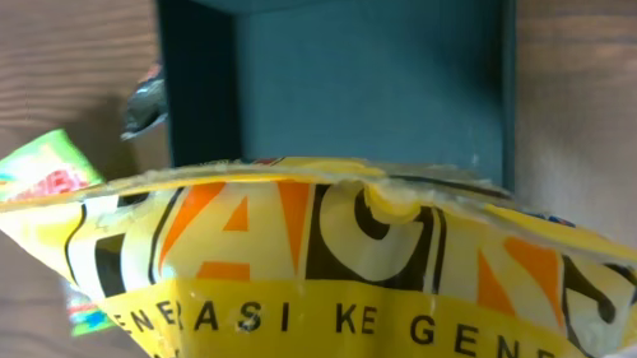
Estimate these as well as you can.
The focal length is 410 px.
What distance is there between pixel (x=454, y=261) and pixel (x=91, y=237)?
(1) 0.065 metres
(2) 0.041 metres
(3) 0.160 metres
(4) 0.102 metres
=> (1) 0.065 metres
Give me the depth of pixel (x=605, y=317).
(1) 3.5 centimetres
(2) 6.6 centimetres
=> (2) 6.6 centimetres
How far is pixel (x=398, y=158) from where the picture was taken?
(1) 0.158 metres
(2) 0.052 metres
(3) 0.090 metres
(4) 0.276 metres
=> (4) 0.276 metres
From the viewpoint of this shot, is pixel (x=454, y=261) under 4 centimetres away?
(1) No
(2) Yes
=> (1) No
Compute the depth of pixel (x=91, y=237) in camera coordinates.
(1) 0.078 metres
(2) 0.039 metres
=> (1) 0.078 metres
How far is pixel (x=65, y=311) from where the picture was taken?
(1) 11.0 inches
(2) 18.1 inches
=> (2) 18.1 inches
